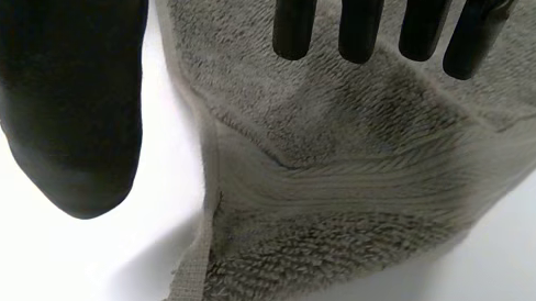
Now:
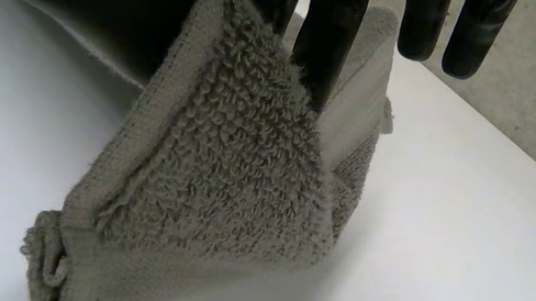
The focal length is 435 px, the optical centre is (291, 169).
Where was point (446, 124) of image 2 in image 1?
out of view
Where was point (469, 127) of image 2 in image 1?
out of view
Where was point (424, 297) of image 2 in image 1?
out of view
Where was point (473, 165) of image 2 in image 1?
out of view
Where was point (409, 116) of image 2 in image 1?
out of view
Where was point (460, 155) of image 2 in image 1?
out of view
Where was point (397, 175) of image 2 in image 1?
out of view
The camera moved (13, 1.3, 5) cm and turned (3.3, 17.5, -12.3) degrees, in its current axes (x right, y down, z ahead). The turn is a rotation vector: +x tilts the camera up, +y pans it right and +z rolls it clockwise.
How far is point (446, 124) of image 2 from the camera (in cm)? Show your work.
Same point in image 1: out of view, so can't triangulate
Estimated depth ≈ 52.6 cm
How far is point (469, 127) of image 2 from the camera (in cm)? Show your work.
Same point in image 1: out of view, so can't triangulate
Estimated depth ≈ 56.5 cm
